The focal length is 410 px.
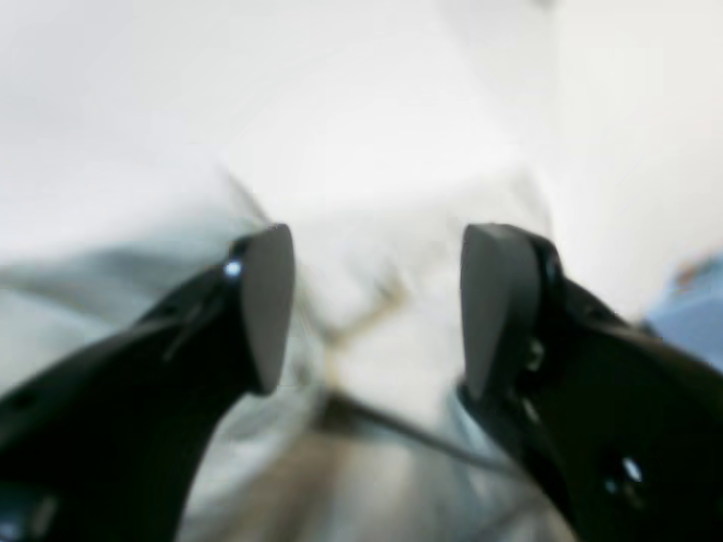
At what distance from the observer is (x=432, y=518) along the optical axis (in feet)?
0.602

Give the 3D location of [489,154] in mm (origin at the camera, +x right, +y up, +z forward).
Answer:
(92, 83, 290)

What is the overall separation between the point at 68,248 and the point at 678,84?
1.777ft

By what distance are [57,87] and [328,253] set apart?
16.3cm

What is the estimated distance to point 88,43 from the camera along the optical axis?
233 millimetres

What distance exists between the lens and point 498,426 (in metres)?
0.206

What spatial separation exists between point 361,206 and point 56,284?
0.151m

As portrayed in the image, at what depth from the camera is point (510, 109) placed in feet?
1.032

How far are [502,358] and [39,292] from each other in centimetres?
19.1

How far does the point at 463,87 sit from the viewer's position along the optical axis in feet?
1.009

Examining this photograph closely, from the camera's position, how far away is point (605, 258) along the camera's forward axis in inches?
11.13

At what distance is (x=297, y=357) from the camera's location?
0.641ft

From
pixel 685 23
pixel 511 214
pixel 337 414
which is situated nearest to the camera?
pixel 337 414

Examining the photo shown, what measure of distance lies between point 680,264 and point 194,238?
0.343 m

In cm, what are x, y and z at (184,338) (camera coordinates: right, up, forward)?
(-3.0, -1.2, 7.2)

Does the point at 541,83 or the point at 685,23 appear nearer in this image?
the point at 541,83

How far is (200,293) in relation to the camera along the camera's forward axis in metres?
0.083

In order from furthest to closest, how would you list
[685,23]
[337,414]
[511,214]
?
[685,23], [511,214], [337,414]

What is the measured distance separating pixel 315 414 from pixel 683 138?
1.378 ft

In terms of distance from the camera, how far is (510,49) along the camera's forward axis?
34.4cm

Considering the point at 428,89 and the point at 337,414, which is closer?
the point at 337,414

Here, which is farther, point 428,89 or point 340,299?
point 428,89

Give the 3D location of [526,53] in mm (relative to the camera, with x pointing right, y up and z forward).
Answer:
(144, 189, 349)
